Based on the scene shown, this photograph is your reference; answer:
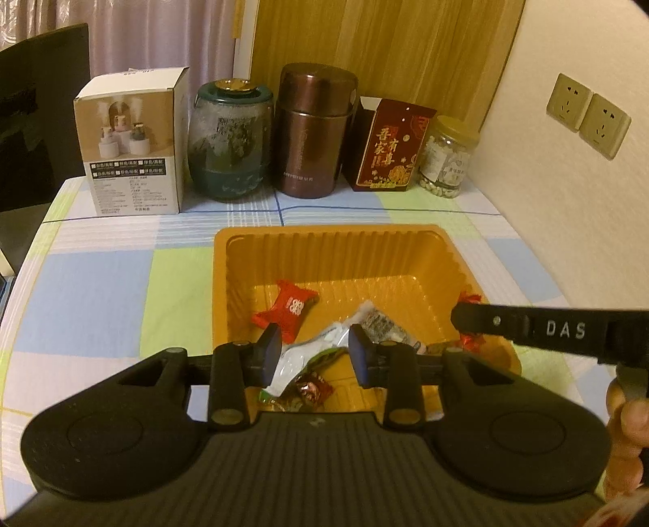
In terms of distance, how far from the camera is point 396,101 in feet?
1.27

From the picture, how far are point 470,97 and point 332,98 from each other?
352 mm

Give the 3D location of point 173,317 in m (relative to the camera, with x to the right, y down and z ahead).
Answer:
(-0.148, 0.063, 0.284)

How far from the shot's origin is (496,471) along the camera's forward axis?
3.8 cm

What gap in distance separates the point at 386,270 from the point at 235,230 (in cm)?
18.8

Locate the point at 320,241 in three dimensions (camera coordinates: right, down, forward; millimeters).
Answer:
(4, -16, 325)

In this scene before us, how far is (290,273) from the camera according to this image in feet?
1.11

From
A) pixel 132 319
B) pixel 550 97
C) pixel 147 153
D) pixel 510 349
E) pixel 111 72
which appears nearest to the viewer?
pixel 510 349

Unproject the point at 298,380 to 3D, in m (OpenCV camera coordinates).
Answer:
(-0.016, 0.108, 0.247)

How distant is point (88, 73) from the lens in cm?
50.3

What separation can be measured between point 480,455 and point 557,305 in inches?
20.40

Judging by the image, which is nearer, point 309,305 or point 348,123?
point 309,305

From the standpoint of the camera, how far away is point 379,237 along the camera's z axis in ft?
1.11

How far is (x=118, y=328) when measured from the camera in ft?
0.85

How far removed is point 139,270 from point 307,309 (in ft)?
0.67

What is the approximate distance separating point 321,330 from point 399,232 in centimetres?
14.5

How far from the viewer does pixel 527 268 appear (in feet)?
1.45

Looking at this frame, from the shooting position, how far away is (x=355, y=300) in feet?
1.13

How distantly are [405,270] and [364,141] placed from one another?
210mm

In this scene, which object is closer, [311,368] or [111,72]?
[311,368]

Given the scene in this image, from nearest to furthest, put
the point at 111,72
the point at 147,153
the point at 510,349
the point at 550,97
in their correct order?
the point at 510,349 < the point at 147,153 < the point at 550,97 < the point at 111,72

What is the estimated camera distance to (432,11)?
0.36m

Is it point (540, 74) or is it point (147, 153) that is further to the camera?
point (540, 74)
